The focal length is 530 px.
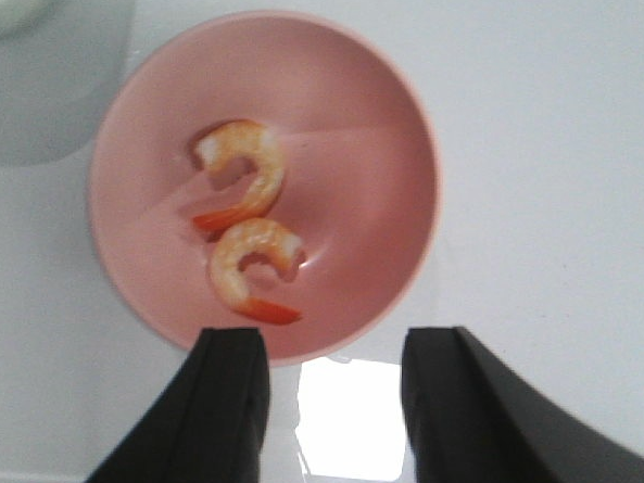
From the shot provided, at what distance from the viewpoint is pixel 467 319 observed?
275mm

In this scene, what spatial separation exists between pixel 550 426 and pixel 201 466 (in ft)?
0.161

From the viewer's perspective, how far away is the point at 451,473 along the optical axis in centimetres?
7.6

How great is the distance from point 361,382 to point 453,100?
0.501ft

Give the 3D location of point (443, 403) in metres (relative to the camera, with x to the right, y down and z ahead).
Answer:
(0.020, 0.027, 0.090)

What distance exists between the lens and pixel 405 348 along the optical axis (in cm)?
11.1

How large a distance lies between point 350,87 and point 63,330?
174mm

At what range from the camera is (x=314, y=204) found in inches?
10.14

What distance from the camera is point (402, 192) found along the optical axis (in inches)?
9.00

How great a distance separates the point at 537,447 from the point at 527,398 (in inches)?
0.46

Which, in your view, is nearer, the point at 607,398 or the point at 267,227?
the point at 267,227

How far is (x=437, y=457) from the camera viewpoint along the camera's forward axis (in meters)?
0.082

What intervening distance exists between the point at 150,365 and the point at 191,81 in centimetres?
13.4

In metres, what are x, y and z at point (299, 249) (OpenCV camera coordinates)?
(-0.011, 0.004, 0.251)

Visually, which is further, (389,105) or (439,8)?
(439,8)

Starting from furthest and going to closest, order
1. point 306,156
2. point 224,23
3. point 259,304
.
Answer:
point 306,156
point 259,304
point 224,23

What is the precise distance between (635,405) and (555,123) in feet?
0.502

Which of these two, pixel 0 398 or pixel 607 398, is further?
pixel 607 398

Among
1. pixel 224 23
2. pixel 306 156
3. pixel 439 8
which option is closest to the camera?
pixel 224 23

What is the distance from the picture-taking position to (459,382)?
0.094m

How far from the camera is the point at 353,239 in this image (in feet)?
0.818

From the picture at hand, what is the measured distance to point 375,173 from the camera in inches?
9.56

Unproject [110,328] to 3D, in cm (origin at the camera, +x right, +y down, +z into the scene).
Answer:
(-10.1, 4.1, 25.8)
